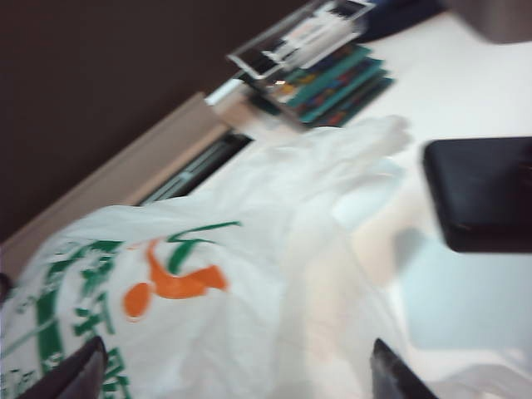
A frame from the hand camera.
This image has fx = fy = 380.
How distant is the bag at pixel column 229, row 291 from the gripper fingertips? Distance is 0.038 m.
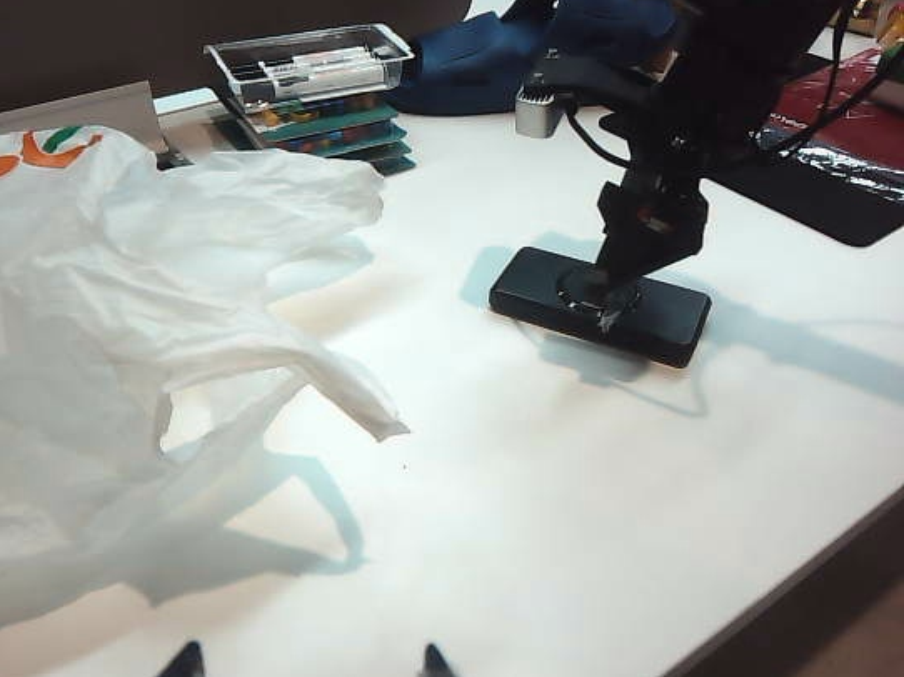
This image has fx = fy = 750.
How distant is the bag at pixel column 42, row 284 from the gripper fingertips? Distance is 0.235 m.
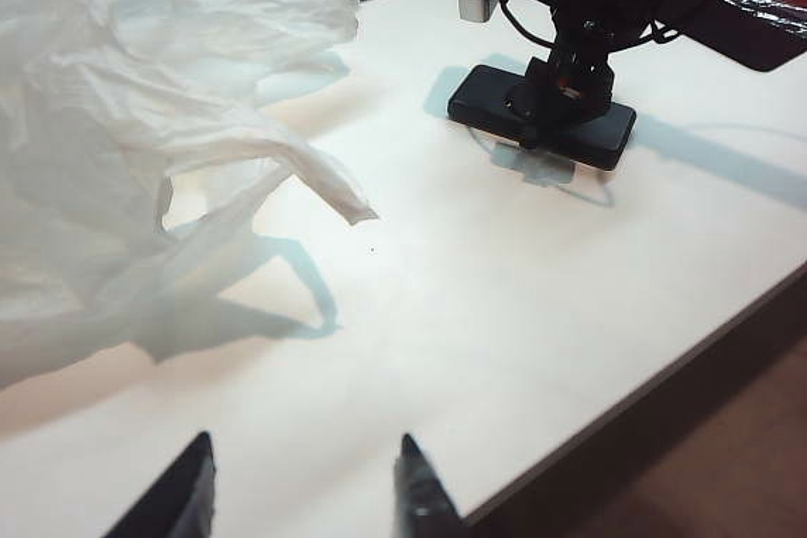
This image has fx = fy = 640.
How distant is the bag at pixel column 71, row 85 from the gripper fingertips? Distance is 0.230 m.
